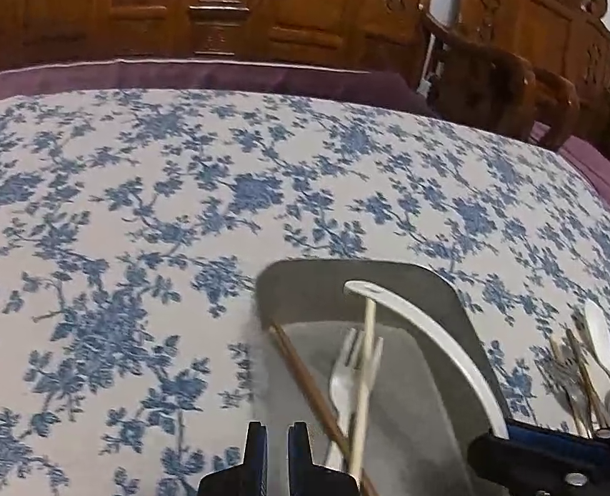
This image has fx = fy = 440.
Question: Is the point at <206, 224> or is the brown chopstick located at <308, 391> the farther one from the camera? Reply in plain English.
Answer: I'd go with the point at <206, 224>.

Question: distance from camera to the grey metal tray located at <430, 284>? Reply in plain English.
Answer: The grey metal tray located at <430, 284> sits about 261 mm away.

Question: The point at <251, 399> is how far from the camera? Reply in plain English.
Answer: The point at <251, 399> sits about 233 mm away.

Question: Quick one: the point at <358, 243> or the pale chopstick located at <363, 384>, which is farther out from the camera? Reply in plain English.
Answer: My answer is the point at <358, 243>.

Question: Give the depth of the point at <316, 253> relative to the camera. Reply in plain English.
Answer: It's about 343 mm away.

